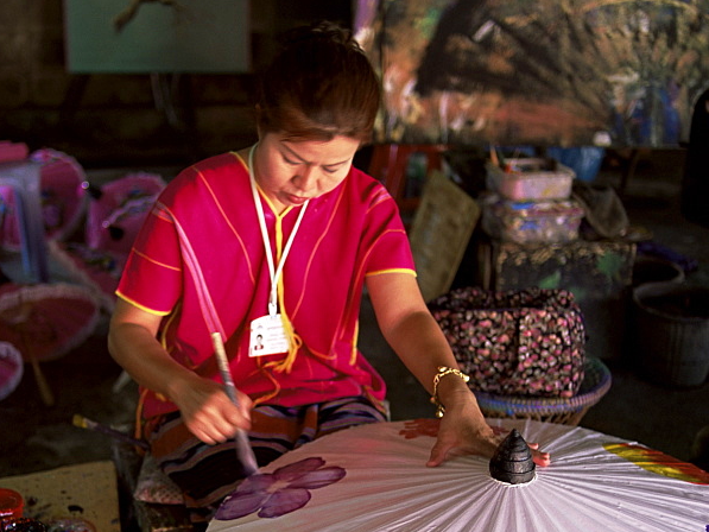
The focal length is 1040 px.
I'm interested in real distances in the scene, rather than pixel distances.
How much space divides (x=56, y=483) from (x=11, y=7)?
5.15 meters

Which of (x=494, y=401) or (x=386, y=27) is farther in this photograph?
(x=386, y=27)

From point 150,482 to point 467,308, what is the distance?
3.69ft

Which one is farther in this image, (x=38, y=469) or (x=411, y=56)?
(x=411, y=56)

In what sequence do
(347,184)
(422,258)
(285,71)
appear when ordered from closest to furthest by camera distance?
(285,71) < (347,184) < (422,258)

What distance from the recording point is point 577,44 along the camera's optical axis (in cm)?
460

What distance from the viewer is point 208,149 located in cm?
721

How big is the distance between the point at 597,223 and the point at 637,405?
0.71 metres

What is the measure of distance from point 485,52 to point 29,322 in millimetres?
2294

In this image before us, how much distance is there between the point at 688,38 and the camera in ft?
14.9

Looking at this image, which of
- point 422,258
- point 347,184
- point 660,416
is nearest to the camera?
point 347,184

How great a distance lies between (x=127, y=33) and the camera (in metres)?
6.75

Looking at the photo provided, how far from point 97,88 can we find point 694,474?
588cm

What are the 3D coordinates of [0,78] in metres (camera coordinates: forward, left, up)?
(6.73, 2.33, 1.23)

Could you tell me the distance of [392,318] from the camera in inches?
85.0

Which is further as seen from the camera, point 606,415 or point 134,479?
point 606,415

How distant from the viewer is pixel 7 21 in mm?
6663

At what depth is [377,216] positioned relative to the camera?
219cm

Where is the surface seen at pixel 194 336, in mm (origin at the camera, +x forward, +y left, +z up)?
(2119, 331, -145)

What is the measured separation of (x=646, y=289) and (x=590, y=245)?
348 mm

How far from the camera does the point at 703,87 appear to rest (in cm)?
456

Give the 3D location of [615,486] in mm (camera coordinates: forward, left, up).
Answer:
(1631, -404, -342)

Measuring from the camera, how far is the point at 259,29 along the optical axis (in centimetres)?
715
